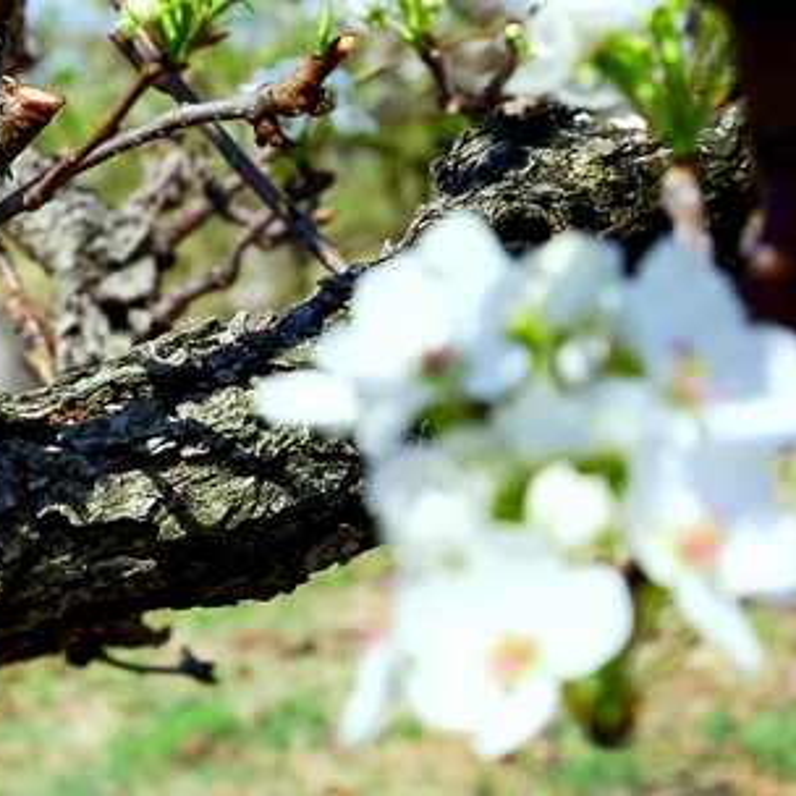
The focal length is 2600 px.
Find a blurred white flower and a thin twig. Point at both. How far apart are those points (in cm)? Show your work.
Blurred white flower: pixel (409, 339), depth ~ 36.9 cm
Thin twig: pixel (250, 171), depth ~ 80.8 cm
Difference in the image plane ~ 6.3 cm
Depth difference = 80.8 - 36.9 = 43.9 cm
Distance = sqrt(difference in the image plane**2 + depth difference**2) = sqrt(6.3**2 + 43.9**2) = 44.3 cm
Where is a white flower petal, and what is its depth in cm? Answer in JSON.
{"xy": [676, 302], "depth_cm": 35.3}
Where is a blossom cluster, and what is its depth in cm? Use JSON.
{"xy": [556, 470], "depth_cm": 36.4}
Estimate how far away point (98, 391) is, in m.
0.639
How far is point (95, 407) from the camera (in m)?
0.637
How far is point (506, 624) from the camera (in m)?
0.360
